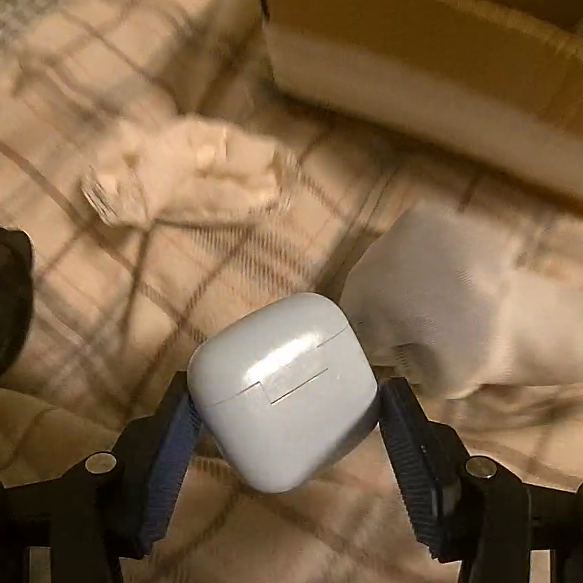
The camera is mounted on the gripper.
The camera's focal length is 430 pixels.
Jaw opening for the pale blue earbud case (cm)? -> Around 4.4 cm.
What is the distance between the camera and the pale blue earbud case (cm)? -> Around 10.0 cm.
Need depth of the cream sock from the camera. I need it in cm. -> Around 18.5 cm.
